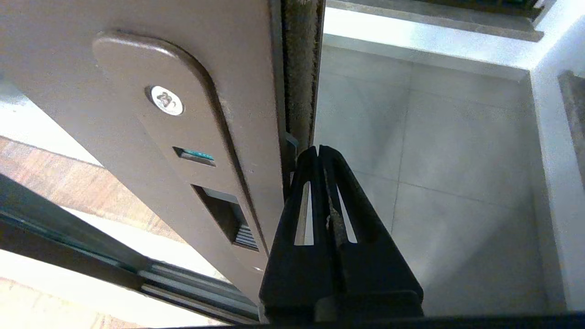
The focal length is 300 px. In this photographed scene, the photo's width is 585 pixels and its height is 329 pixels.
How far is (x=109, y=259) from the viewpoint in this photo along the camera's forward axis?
0.878m

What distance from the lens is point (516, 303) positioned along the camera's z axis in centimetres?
108.1

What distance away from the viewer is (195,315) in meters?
1.070

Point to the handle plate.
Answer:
(192, 151)
